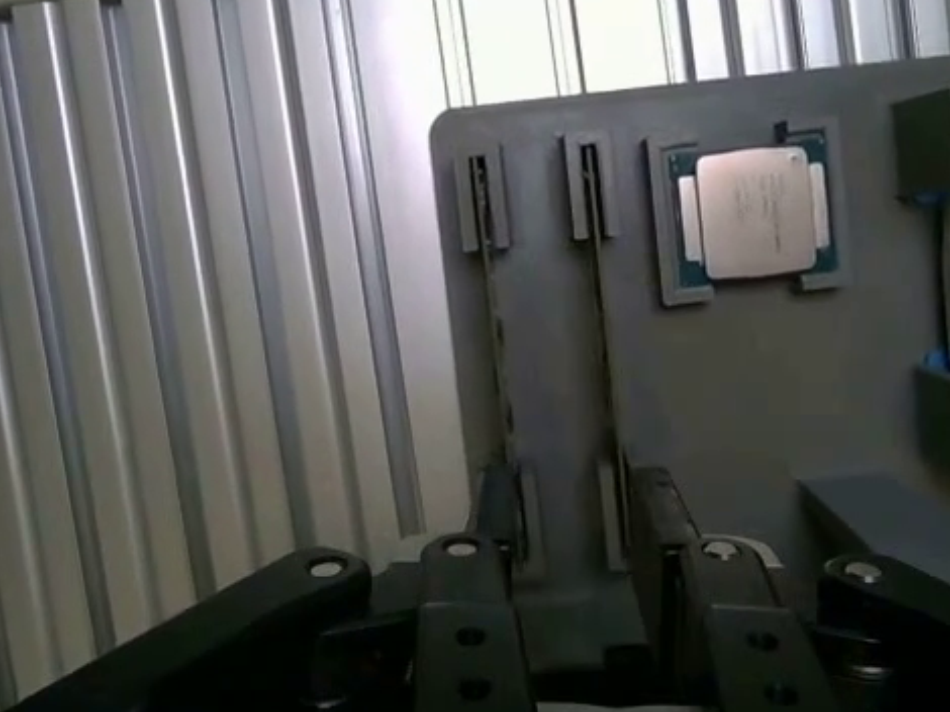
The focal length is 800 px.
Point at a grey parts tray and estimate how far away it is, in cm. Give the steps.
Position in the image: (763, 385)
Endpoints: (456, 352), (938, 319)
Apparent span = √((938 − 456)² + (352 − 319)²) = 483 px
True span ≈ 17.1 cm
Depth = focal length × true span ÷ apparent span = 800 × 17.1 ÷ 483 = 28.3 cm
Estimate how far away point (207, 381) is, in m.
0.29
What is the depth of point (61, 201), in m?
0.29
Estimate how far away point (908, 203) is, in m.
0.28
